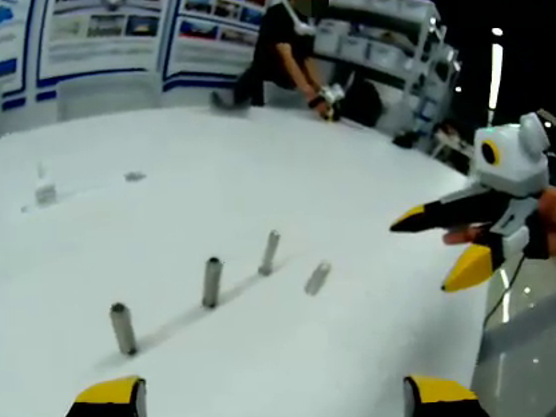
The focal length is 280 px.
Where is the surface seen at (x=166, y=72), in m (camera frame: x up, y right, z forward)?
(1.117, -0.869, 1.970)

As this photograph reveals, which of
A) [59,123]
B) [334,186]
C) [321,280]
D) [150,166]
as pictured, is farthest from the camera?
[59,123]

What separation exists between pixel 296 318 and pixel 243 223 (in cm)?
17.5

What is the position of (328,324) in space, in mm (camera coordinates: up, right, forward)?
(-120, 54, 278)

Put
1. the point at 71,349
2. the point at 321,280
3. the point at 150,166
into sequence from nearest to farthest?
the point at 71,349 < the point at 321,280 < the point at 150,166

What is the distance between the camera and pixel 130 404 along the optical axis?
0.067 meters

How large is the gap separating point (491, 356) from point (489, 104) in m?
6.082

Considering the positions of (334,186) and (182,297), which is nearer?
(182,297)

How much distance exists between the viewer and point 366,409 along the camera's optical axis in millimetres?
193

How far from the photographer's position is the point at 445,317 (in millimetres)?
324

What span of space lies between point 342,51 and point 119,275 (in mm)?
2785

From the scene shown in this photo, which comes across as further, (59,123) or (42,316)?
(59,123)

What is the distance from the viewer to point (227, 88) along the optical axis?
2.503 m

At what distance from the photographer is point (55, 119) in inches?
57.48

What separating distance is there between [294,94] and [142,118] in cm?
102.2

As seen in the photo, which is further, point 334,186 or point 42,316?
point 334,186

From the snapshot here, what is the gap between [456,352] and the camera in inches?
10.60

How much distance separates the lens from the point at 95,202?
371mm

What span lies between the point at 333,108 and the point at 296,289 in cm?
139.2

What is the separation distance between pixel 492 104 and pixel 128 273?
6.351 meters

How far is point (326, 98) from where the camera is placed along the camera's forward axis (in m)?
1.427

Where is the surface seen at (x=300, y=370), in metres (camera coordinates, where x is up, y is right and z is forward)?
(-0.142, 0.021, 0.221)

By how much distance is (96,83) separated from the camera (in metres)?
0.778
